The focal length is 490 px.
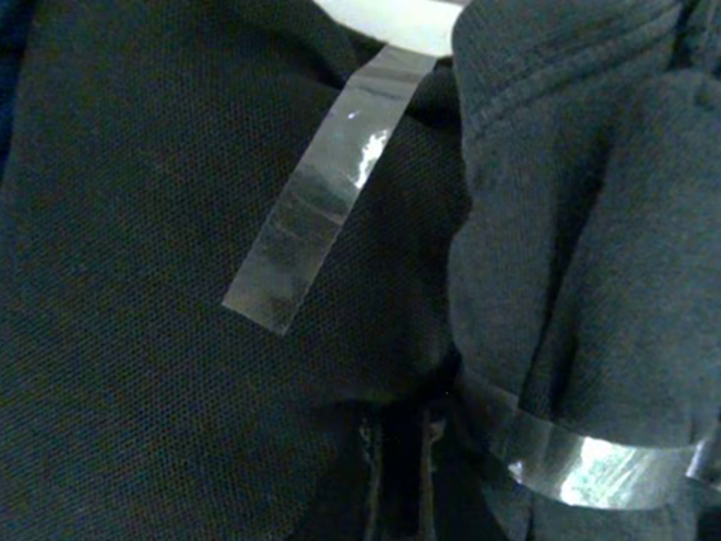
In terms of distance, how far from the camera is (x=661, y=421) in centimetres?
7.2

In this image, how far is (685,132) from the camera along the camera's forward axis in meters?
0.07

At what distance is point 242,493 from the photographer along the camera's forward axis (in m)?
0.09

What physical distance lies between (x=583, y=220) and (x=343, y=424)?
0.173ft

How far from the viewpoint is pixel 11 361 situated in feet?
0.29

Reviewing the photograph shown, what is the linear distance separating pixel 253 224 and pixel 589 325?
0.06 m

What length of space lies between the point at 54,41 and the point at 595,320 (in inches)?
4.24

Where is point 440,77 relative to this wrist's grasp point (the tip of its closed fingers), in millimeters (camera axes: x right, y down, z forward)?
(12, -73, 1)

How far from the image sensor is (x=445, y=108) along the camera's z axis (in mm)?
97

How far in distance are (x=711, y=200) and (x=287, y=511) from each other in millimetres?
85

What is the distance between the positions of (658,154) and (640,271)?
17 millimetres

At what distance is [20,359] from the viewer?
88 mm

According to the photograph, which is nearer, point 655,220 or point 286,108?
point 655,220

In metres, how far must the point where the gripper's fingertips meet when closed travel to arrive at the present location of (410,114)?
0.07

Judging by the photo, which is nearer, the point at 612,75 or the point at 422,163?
the point at 612,75

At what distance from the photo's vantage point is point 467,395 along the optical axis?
0.276 feet

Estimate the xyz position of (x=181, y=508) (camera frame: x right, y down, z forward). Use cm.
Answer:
(-3.1, 4.1, 8.6)

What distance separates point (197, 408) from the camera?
0.08 metres

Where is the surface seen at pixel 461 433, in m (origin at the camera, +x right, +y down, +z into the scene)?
(0.018, 0.029, 0.086)

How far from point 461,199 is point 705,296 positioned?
44 millimetres

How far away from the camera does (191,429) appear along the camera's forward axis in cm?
8.4

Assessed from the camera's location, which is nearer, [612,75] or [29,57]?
[612,75]

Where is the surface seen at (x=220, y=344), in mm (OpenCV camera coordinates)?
(-24, 13, 84)

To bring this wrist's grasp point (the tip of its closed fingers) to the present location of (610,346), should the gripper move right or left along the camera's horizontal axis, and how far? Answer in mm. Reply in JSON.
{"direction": "right", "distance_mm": 34}
